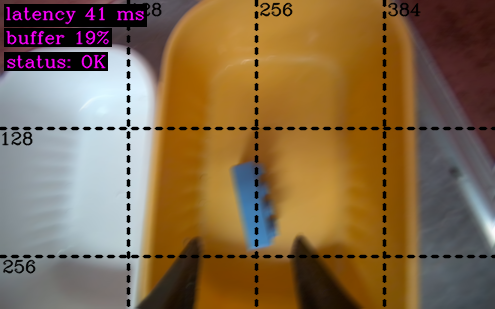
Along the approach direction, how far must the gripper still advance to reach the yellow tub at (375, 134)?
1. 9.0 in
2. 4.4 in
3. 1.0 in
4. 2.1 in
4
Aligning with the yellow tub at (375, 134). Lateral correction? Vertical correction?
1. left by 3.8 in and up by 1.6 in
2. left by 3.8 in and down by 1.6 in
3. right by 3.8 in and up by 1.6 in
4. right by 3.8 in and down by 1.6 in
3
